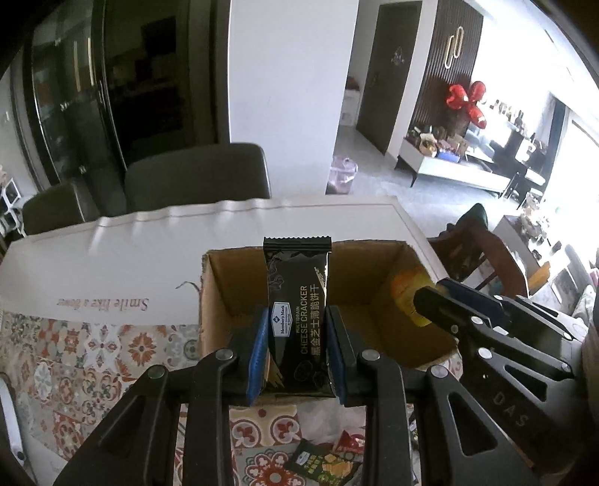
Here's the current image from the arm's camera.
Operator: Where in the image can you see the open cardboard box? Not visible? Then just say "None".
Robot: [224, 284]
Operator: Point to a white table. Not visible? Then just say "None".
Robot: [112, 254]
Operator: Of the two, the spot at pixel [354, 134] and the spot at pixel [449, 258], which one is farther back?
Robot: The spot at pixel [354, 134] is farther.
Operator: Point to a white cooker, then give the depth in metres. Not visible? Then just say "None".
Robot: None
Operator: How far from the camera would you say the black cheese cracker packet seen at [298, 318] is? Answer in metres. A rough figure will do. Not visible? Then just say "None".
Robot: That's 0.11 meters.
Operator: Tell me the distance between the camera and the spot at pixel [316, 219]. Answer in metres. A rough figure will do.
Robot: I'd say 0.49 meters.
